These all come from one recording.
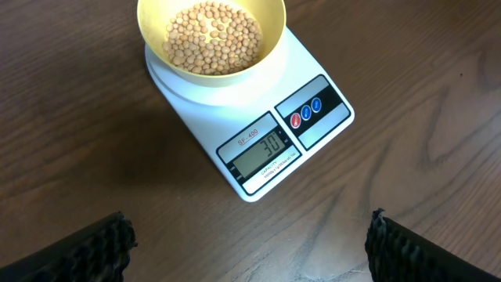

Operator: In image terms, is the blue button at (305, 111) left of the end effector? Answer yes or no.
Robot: no
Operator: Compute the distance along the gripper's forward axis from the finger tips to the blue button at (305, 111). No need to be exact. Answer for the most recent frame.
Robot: around 0.18 meters
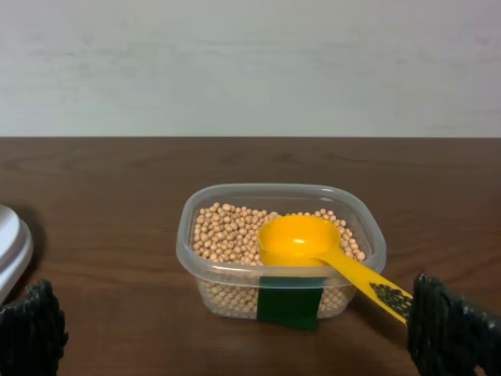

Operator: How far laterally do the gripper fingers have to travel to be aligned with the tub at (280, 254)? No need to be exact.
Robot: right: 0.04 meters
